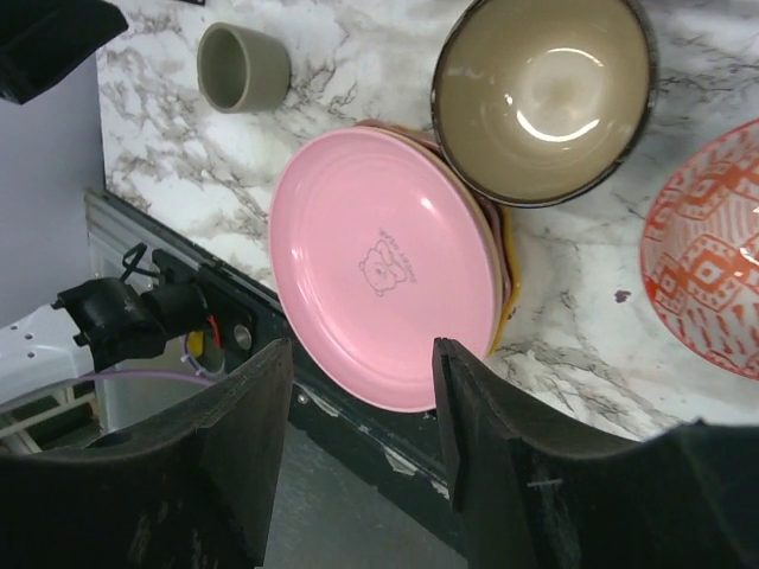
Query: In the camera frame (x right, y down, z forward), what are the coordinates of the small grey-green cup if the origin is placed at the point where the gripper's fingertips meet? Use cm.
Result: (-12.0, -21.8, 23.0)
